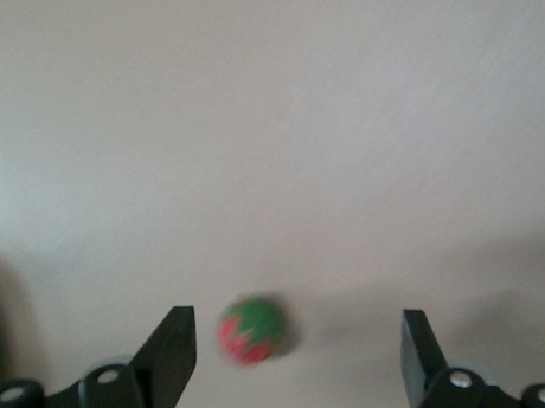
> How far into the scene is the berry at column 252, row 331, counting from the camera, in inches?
It's about 9 inches away.
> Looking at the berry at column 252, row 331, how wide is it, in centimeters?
Just about 4 centimeters.
